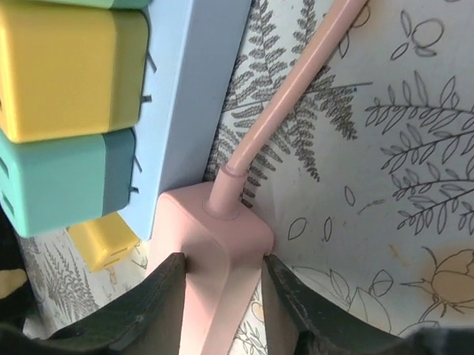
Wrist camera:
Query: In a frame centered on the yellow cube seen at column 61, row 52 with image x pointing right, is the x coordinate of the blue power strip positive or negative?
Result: Positive
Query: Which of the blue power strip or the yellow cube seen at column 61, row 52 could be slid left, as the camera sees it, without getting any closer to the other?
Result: The yellow cube
